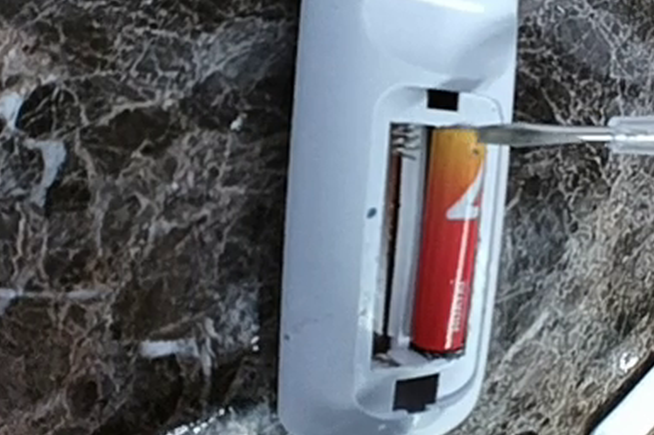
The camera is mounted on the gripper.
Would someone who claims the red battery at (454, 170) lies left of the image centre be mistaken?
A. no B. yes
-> B. yes
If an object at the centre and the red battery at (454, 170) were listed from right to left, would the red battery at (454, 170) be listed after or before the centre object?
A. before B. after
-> A. before
